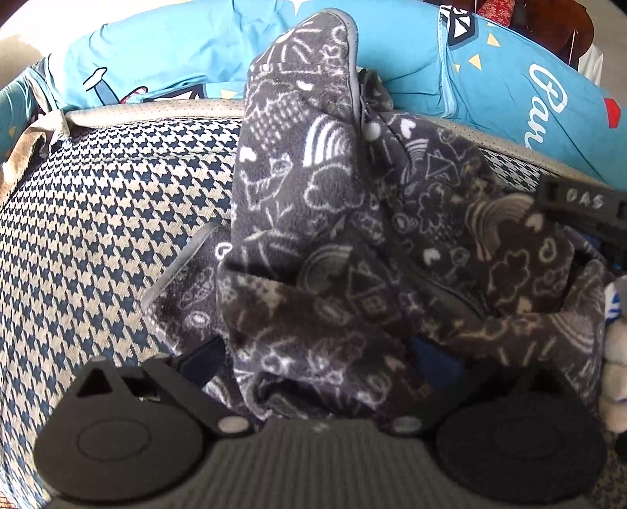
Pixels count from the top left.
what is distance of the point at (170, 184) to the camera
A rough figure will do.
Maybe 25 centimeters.
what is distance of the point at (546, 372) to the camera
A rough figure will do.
Maybe 7 centimeters.
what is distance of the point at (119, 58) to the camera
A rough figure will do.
Maybe 27 centimeters.
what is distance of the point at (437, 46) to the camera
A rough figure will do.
Maybe 26 centimeters.
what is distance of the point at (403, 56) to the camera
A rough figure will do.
Maybe 28 centimeters.
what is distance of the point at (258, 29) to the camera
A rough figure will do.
Maybe 27 centimeters.
